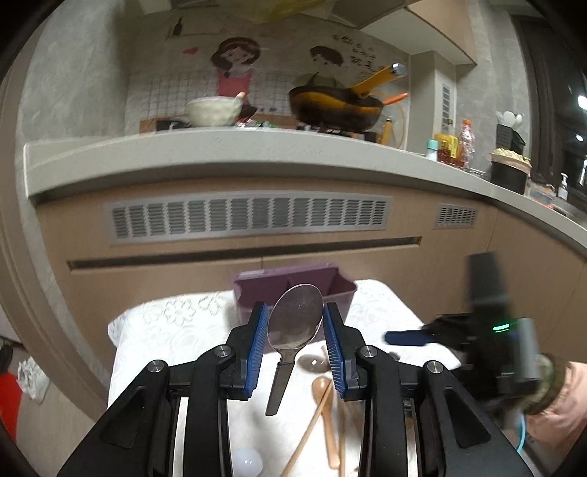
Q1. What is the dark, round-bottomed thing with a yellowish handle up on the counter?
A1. A wok or frying pan

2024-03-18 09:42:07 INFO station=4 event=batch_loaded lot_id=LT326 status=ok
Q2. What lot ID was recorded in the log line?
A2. The lot ID recorded was LT326.

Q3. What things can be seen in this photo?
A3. There is a metal spoon between blue-tipped gripper fingers, a purple container, wooden utensils on a white-covered table, another robot gripper, and a counter with a pan, a white bowl and bottles.

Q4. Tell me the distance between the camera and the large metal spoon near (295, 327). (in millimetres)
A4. 125 millimetres.

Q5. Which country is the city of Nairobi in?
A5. Nairobi is in Kenya.

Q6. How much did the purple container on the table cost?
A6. I can't tell its price from the photo.

